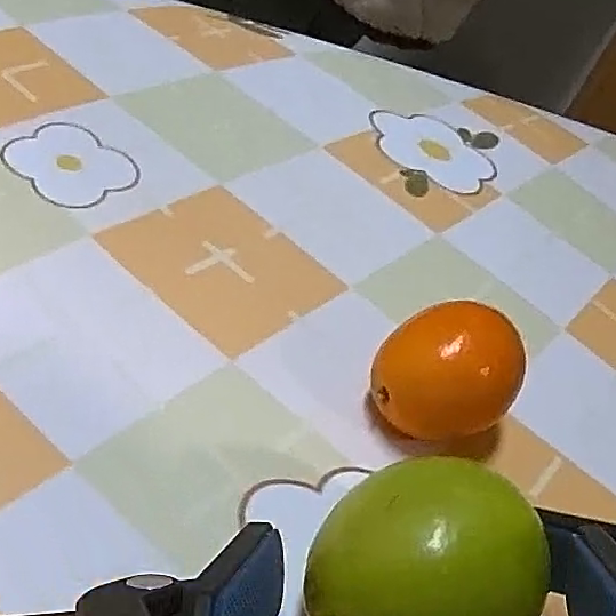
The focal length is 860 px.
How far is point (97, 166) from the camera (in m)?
0.247
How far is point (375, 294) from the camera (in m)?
0.264
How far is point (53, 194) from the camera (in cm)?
22.8
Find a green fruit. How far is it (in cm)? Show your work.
Pixel: (430, 561)
Endpoints: (304, 582), (546, 548)
Size in the image = sqrt((546 - 304)**2 + (582 - 548)**2) = 244 px
Physical size ~ 4.5 cm
Distance = focal length * physical size / size in the image = 860 * 4.5 / 244 = 15.9 cm
